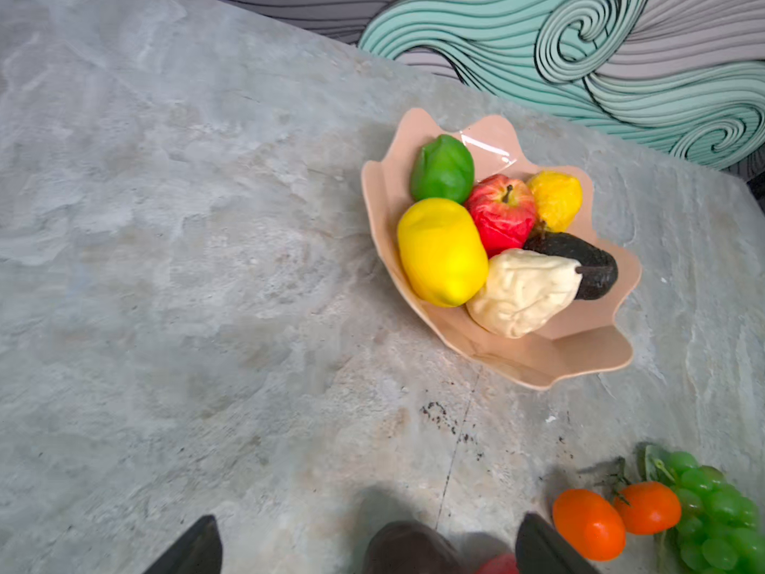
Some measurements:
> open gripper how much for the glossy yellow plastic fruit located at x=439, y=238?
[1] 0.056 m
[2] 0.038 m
1
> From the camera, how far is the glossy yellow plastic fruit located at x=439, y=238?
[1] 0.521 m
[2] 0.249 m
2
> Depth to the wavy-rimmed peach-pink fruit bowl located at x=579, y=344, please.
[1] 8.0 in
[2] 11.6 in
2
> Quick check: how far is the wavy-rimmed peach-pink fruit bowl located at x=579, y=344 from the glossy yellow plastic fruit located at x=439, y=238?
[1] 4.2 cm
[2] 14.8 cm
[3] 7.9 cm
2
